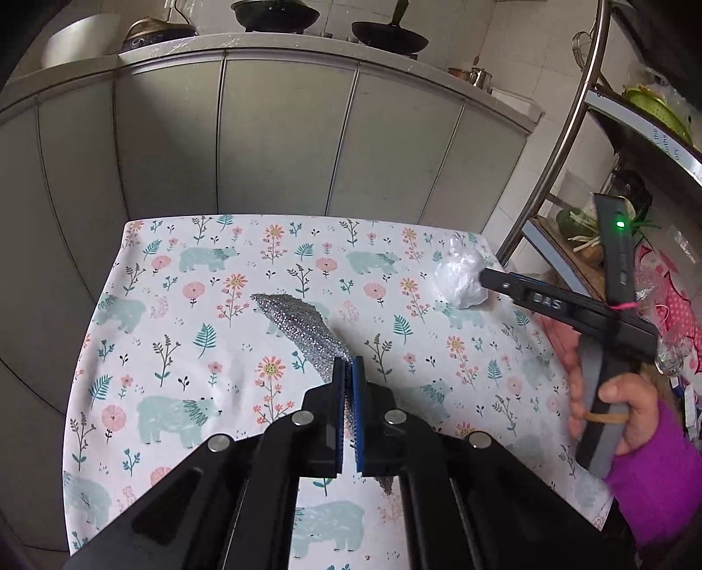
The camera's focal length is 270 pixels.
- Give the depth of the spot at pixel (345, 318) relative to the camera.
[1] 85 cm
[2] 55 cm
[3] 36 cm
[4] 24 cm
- 4
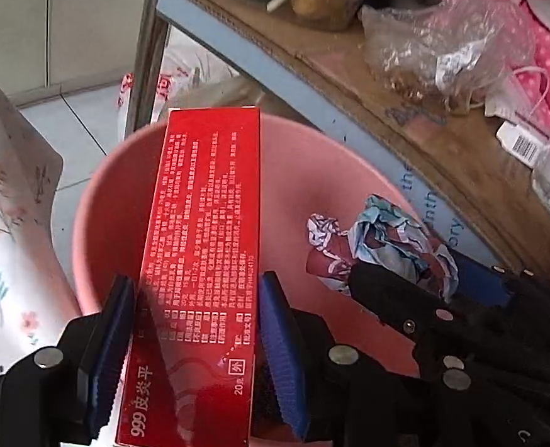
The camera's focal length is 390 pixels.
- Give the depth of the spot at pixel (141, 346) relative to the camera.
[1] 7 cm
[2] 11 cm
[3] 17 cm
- 2
